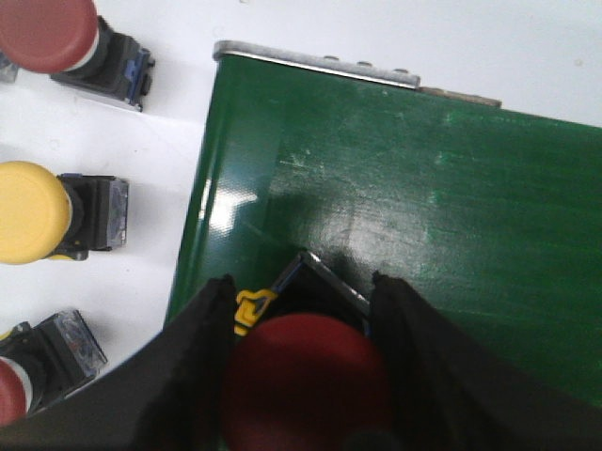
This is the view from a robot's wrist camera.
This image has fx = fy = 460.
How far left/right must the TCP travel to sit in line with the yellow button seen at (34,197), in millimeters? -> Left 96 millimeters
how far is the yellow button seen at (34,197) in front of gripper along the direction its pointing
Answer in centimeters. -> 6.5 centimeters
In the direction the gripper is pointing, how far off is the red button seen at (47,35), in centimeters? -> 8.9 centimeters
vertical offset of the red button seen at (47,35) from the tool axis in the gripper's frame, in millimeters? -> Up 70 millimeters
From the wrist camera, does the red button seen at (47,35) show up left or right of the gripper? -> Left
